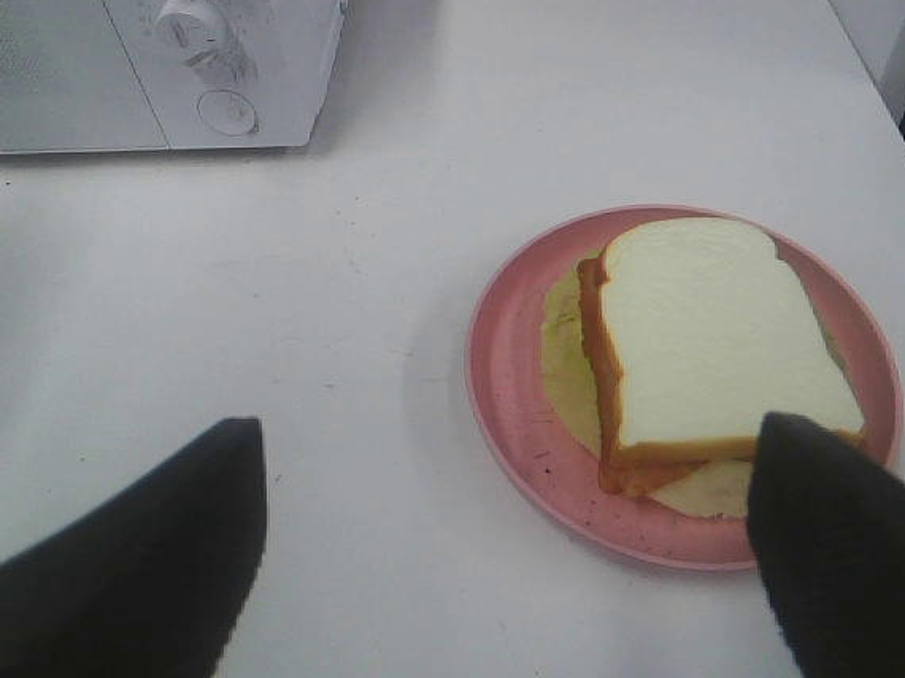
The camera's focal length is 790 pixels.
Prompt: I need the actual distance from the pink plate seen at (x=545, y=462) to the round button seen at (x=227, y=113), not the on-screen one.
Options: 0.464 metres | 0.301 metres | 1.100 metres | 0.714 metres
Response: 0.301 metres

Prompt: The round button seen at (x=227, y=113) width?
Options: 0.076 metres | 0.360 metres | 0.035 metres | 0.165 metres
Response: 0.035 metres

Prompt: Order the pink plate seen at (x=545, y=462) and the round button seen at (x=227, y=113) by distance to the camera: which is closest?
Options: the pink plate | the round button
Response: the pink plate

